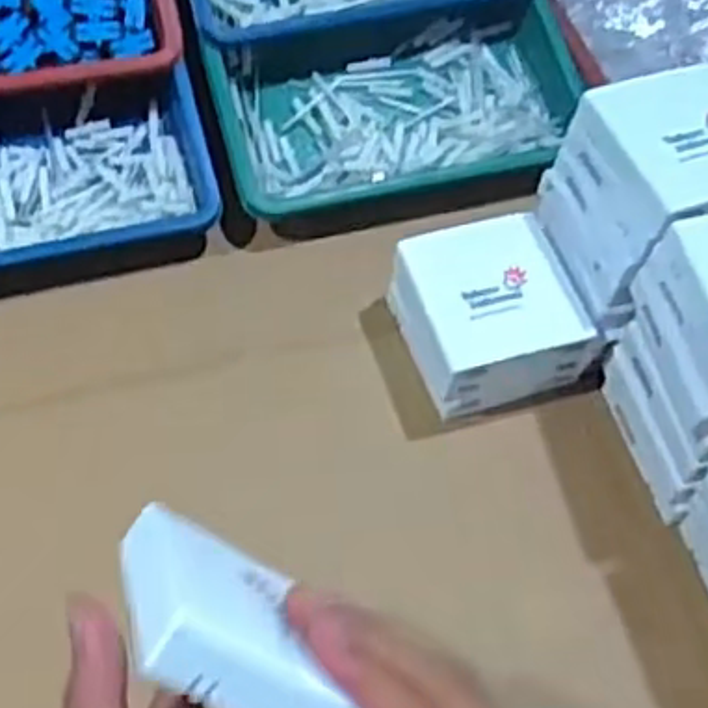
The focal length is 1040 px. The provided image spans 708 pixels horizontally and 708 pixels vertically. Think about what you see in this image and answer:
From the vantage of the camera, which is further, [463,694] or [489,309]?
[489,309]

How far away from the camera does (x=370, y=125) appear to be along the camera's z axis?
679 millimetres

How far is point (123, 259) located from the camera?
0.63 metres

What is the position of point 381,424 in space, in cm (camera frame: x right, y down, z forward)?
(1.5, 3.9, 61.3)

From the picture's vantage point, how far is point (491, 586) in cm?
57.6

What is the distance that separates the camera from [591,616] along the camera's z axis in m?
0.57

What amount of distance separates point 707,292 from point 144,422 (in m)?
0.32

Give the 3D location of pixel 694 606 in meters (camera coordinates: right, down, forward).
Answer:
(0.170, 0.125, 0.572)

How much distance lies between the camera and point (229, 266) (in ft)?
2.11

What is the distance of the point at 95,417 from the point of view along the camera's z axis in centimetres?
62.5

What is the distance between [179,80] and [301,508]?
270mm

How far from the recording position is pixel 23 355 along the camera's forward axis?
2.027ft

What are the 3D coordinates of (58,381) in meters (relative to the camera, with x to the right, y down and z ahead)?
(-0.179, 0.017, 0.623)

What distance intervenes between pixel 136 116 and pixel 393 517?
0.979ft

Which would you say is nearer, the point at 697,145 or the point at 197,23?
the point at 697,145

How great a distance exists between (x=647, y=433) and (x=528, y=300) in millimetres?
95

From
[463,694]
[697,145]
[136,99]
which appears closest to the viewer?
[463,694]

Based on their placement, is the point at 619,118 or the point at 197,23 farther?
the point at 197,23

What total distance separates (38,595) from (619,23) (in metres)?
0.53

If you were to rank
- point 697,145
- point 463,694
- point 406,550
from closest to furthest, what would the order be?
point 463,694
point 697,145
point 406,550

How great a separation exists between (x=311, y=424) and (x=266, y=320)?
2.71 inches

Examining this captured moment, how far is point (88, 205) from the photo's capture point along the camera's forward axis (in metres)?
0.63

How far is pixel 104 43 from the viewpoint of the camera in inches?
25.01
